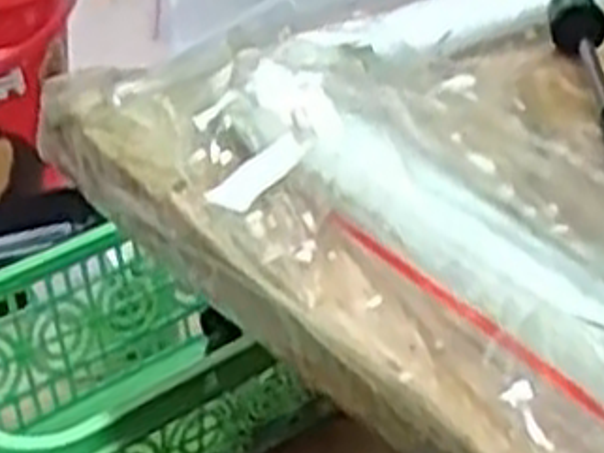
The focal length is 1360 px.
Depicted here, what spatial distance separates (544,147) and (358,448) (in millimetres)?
142

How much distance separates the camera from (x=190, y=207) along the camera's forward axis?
316 millimetres

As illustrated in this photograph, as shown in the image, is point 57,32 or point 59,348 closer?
point 59,348

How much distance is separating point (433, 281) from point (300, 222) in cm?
4.3

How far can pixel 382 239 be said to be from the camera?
28.2 cm

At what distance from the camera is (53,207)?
0.556 m

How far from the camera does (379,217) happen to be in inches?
11.31

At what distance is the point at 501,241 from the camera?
0.864ft

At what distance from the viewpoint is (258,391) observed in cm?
42.0

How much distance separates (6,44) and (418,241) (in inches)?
11.71

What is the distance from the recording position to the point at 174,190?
0.325 metres

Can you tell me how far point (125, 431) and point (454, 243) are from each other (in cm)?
14.5

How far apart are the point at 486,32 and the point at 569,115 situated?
4.2 cm

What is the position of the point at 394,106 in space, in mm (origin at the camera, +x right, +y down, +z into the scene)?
(22, -29, 327)

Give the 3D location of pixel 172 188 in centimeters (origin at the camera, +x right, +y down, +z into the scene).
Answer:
(-3.1, -0.9, 32.7)

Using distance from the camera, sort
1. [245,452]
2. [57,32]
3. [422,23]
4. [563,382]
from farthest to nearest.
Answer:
[57,32] > [245,452] > [422,23] > [563,382]

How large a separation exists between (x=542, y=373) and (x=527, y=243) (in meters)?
0.032

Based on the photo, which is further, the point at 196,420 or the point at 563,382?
the point at 196,420

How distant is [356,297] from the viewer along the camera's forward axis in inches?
10.87

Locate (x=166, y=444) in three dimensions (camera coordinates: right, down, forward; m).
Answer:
(-0.040, 0.064, 0.399)

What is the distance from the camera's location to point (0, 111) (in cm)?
53.6

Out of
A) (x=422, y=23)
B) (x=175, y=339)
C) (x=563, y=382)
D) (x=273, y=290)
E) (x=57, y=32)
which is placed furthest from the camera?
(x=57, y=32)

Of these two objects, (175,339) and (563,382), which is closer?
(563,382)
